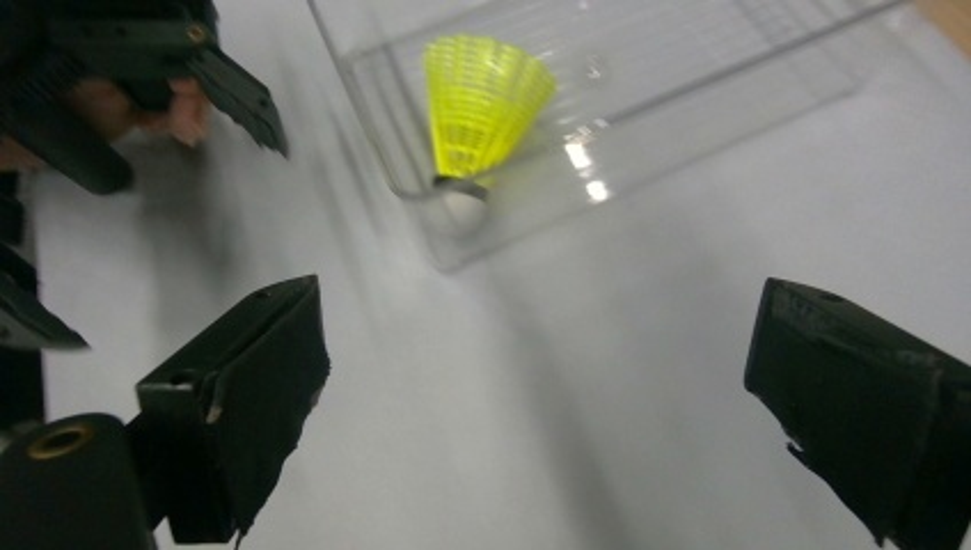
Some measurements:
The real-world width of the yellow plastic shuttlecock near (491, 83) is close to 50 mm.
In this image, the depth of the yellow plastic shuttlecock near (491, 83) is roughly 223 mm.
